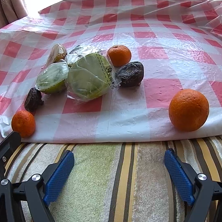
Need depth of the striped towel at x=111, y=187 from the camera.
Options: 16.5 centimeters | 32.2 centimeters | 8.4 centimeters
8.4 centimeters
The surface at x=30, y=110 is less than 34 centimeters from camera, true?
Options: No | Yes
Yes
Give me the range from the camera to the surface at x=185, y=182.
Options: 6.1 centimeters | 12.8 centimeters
6.1 centimeters
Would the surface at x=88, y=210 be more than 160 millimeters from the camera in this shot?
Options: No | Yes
No
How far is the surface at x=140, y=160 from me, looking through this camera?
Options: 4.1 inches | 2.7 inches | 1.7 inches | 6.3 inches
4.1 inches
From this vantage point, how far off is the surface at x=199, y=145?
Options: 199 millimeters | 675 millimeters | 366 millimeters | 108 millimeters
108 millimeters
